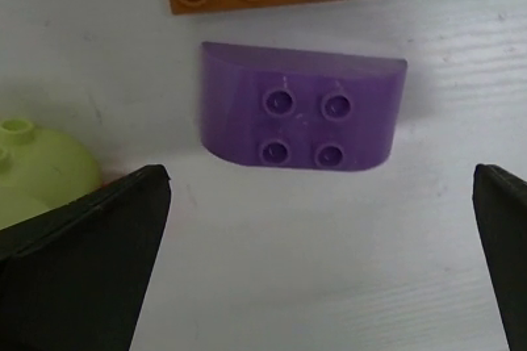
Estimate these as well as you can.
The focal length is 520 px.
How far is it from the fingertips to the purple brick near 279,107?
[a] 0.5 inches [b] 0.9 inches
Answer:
[b]
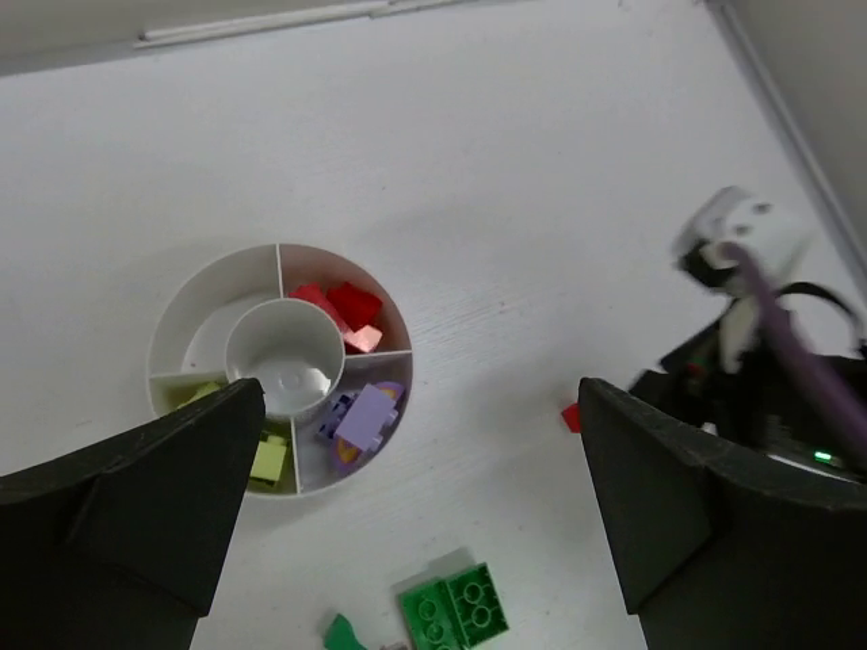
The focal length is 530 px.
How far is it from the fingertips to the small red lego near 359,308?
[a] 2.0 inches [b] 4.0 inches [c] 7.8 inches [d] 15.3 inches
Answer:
[c]
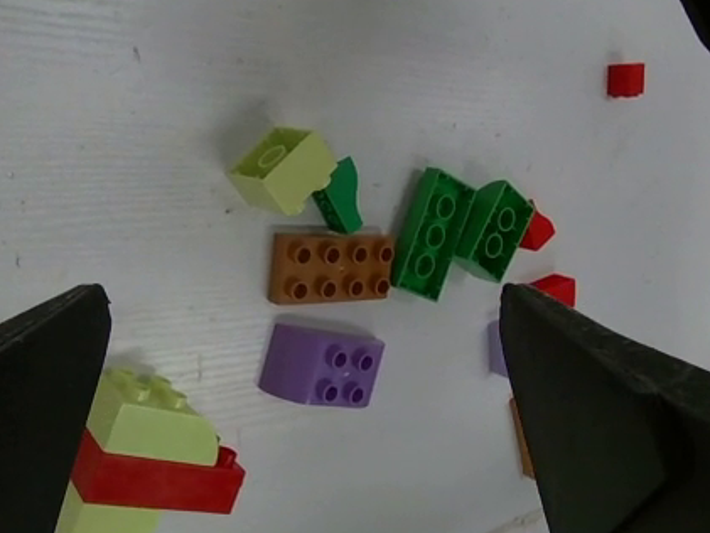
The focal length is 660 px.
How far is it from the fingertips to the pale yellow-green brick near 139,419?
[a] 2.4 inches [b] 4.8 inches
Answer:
[b]
